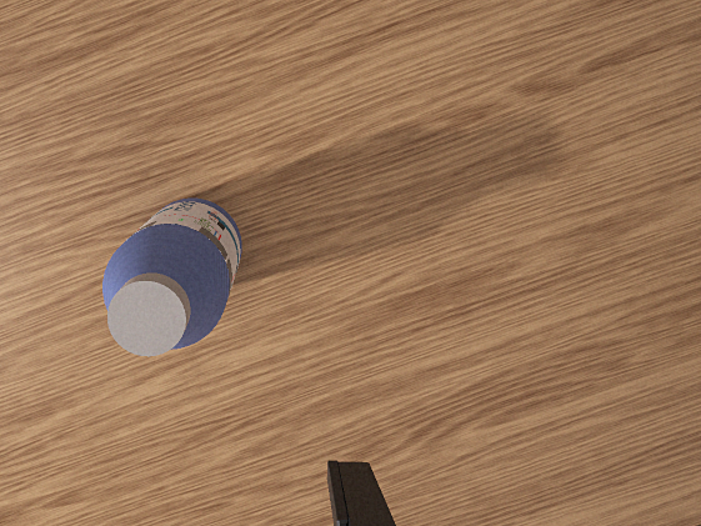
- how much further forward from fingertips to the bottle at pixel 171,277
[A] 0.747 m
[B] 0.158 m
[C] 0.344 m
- B
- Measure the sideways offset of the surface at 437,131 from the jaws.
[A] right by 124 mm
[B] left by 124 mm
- A
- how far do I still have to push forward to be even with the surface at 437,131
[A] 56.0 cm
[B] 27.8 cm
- B
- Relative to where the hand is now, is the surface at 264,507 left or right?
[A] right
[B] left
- A
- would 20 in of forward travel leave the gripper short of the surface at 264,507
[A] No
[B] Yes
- A
